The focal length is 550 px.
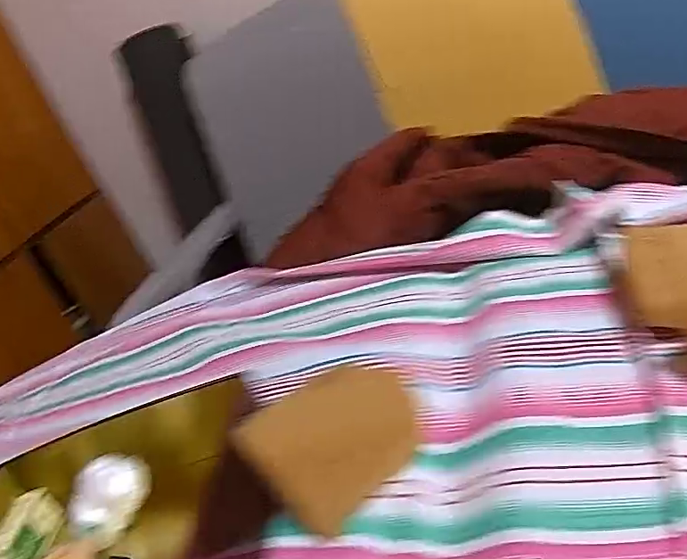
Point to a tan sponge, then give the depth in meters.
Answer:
(326, 449), 0.224 meters

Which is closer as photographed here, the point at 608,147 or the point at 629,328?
the point at 629,328

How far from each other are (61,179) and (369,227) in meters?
1.096

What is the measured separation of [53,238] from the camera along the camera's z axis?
124.8 cm

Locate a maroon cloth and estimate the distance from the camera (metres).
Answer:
(549, 146), 0.537 metres

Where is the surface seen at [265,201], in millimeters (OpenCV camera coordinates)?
(-155, -159, 1094)

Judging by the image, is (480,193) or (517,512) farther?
(480,193)

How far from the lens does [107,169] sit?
1.469m

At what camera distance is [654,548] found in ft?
0.511

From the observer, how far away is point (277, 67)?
100.5 cm

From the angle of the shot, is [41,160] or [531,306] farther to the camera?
[41,160]

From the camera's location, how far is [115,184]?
1490 millimetres

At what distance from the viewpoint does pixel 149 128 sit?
1.228 m

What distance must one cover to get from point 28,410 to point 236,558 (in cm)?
52.6

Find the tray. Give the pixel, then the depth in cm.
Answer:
[184,431], 32.0 cm

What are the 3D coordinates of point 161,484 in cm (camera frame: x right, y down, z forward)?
(-11.9, 12.9, 32.3)

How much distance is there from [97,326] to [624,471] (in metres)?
1.329

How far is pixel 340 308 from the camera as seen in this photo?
16.85 inches

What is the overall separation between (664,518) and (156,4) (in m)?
1.420

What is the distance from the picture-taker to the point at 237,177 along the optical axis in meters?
1.100
